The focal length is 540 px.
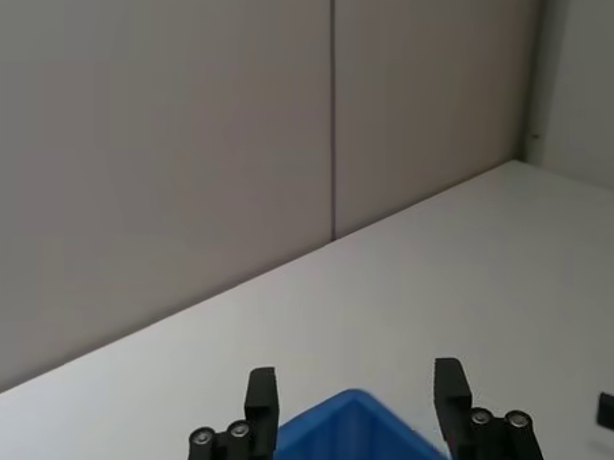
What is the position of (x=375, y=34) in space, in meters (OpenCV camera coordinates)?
(0.079, -0.226, 0.606)

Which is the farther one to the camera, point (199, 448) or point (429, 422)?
point (429, 422)

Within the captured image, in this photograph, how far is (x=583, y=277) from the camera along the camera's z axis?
59.5 cm

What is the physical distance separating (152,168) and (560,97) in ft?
2.124

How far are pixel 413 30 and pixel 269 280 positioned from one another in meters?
0.349

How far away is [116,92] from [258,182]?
7.20 inches

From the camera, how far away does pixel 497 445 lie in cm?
15.2

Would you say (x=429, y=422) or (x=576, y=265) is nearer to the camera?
(x=429, y=422)

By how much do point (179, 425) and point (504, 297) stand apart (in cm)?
34.8

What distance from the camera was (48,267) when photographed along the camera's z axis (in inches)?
18.00

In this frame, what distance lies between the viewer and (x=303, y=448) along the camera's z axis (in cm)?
33.1

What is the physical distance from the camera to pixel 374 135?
2.200ft

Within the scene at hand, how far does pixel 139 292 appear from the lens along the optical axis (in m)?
0.527

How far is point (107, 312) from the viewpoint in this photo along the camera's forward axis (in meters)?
0.512

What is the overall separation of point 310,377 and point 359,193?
11.58 inches

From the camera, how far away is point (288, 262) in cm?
65.6

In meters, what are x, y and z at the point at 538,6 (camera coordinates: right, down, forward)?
(0.357, -0.345, 0.792)

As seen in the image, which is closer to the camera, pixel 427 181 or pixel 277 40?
pixel 277 40

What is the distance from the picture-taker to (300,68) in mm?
558

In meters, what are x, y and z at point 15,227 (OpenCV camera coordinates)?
(-0.229, -0.002, 0.428)

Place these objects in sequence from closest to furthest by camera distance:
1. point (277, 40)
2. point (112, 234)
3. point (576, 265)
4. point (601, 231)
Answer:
point (112, 234), point (277, 40), point (576, 265), point (601, 231)

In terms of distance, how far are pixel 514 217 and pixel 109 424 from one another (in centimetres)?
55.6

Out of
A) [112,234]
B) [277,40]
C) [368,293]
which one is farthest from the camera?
[368,293]
